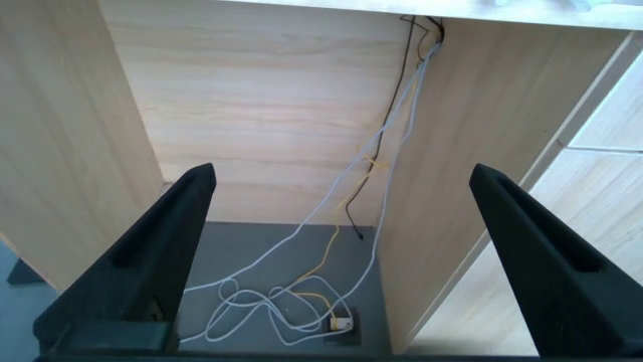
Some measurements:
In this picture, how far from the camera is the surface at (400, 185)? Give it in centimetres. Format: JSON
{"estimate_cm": 97.0}
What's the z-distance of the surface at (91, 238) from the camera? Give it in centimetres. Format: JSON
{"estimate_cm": 72.5}
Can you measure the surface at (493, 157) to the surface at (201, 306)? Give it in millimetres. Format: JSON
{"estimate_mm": 911}
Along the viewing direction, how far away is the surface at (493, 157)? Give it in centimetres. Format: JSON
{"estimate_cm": 52.7}
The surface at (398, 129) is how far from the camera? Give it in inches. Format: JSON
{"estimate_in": 36.8}
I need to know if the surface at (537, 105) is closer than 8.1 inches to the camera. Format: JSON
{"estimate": false}
